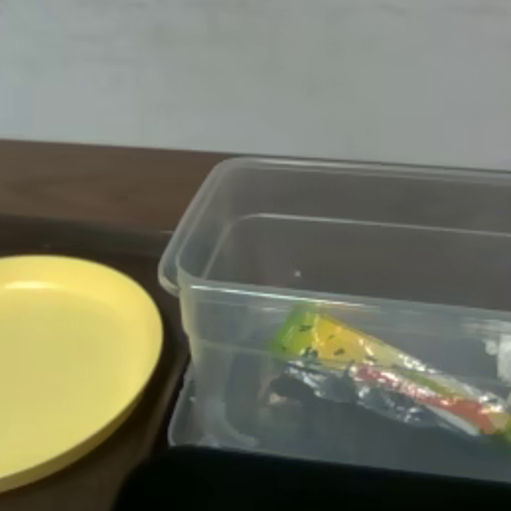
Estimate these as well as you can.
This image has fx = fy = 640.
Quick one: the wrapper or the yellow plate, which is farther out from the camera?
The yellow plate
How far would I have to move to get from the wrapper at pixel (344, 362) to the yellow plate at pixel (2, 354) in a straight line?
202 mm
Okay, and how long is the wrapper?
108 mm
